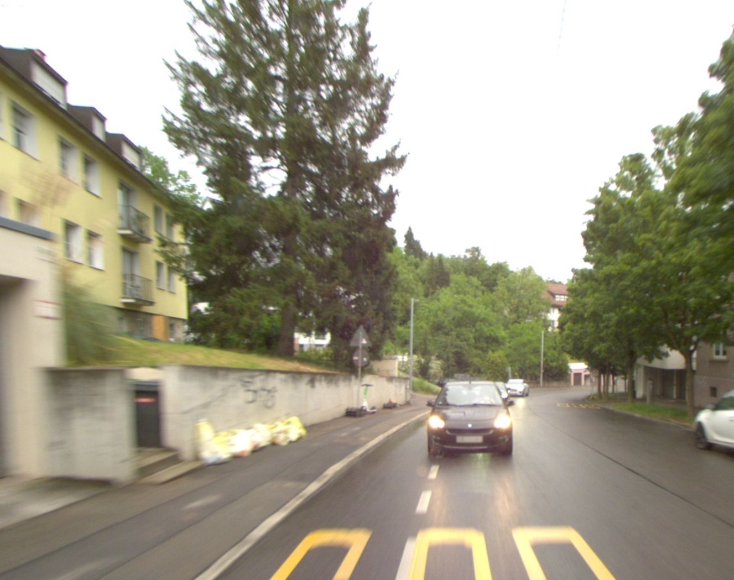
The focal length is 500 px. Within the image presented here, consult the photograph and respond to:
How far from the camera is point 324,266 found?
67.3ft

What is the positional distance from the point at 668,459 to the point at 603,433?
14.8 feet

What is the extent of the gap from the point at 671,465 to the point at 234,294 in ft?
63.5

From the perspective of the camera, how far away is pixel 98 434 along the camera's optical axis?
6.49 metres

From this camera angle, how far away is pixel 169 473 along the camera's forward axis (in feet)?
25.1

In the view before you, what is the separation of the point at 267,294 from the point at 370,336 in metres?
4.30

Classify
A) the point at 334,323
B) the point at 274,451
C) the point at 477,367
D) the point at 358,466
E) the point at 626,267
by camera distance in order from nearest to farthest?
1. the point at 358,466
2. the point at 274,451
3. the point at 626,267
4. the point at 334,323
5. the point at 477,367

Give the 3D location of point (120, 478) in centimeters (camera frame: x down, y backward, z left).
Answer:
(239, -657, 302)

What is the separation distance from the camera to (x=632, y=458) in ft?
28.9

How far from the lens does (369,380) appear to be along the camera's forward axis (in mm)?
20933

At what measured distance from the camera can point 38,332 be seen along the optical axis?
6.80 m

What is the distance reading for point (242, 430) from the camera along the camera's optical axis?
10063 mm

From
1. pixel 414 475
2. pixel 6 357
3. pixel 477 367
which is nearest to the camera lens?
pixel 6 357

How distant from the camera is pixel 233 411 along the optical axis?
386 inches

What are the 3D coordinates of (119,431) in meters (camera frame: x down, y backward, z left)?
(1.80, -6.63, 3.01)

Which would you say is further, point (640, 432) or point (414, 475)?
point (640, 432)

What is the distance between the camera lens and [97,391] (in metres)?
6.52

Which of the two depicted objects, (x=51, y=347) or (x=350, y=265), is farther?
(x=350, y=265)

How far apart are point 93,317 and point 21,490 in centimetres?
422

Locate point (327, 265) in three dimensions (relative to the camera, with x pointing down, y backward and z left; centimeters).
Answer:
(-84, -2027, 128)

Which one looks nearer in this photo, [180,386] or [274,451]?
[180,386]

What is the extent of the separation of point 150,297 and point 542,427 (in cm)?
1982

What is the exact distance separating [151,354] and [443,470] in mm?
7075
